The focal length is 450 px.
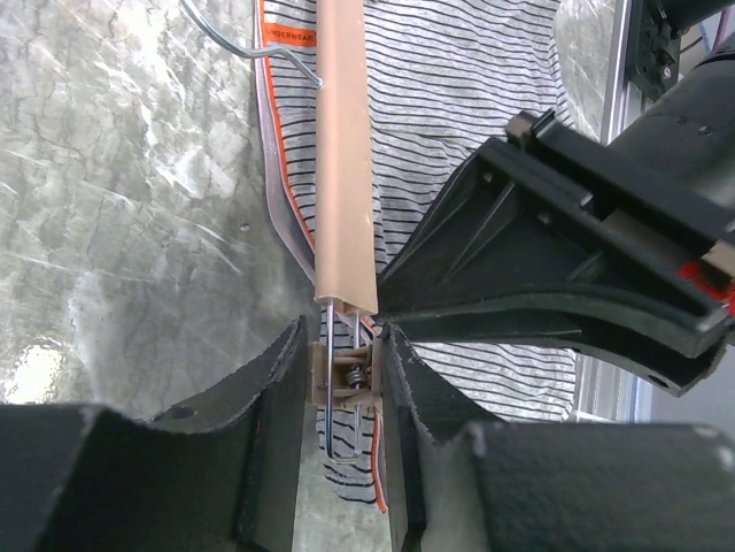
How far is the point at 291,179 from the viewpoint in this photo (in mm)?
227

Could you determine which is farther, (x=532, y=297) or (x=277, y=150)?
(x=277, y=150)

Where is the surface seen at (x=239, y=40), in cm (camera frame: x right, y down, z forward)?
(-6.5, -12.2, 22.9)

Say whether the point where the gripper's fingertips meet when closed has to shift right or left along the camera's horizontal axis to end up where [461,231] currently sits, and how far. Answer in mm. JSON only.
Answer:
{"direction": "right", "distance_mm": 43}

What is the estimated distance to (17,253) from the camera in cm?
17.4

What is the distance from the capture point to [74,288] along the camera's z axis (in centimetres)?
18.2

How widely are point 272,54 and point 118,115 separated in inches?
3.31

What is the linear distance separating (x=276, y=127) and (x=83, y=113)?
0.279 feet

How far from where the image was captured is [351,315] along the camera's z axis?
16.2cm

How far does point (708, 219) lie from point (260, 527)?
0.453 ft

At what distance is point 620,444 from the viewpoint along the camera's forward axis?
33 millimetres

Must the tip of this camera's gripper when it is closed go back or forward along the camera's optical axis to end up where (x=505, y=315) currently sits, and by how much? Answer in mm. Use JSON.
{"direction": "forward", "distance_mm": 38}

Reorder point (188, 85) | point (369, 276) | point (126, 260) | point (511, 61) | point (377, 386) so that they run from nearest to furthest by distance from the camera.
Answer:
point (377, 386)
point (369, 276)
point (126, 260)
point (188, 85)
point (511, 61)

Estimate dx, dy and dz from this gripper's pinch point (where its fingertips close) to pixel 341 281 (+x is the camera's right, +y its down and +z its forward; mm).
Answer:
(-3, -17, 7)

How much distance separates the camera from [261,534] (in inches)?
3.08

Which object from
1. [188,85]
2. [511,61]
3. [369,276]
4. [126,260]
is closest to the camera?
[369,276]

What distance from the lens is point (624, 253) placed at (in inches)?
5.22

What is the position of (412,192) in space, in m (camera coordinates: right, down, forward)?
(0.028, -0.051, 0.266)

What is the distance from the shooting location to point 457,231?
178 mm

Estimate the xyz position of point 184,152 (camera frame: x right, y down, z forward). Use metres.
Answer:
(-0.085, -0.059, 0.209)

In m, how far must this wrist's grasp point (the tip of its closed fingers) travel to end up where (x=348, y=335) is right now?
0.01

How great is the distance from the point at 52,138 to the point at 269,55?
110 millimetres

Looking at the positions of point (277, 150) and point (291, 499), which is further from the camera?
point (277, 150)

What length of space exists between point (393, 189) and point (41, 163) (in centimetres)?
16.7

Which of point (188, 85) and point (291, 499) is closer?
point (291, 499)

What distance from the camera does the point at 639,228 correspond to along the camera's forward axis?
14.2 centimetres
